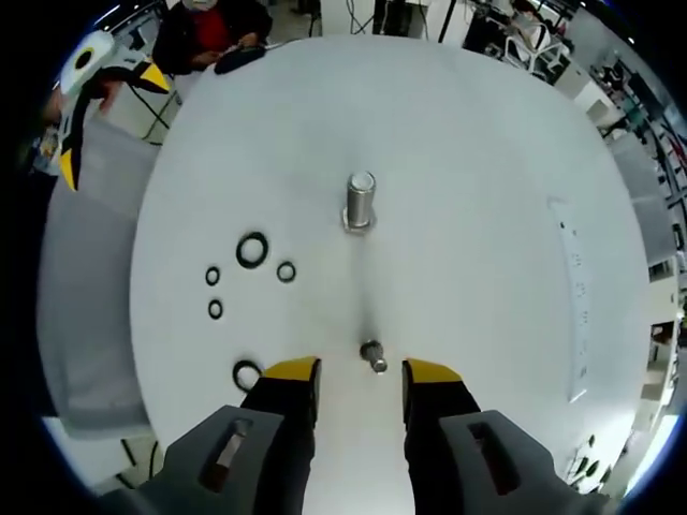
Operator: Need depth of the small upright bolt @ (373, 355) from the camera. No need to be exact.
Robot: 174 mm
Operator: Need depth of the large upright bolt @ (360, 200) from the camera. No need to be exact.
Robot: 153 mm
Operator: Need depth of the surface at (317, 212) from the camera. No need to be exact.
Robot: 210 mm
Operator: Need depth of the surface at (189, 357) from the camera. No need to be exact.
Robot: 176 mm
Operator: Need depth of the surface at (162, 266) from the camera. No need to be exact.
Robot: 196 mm
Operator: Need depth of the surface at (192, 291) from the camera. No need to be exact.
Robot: 192 mm
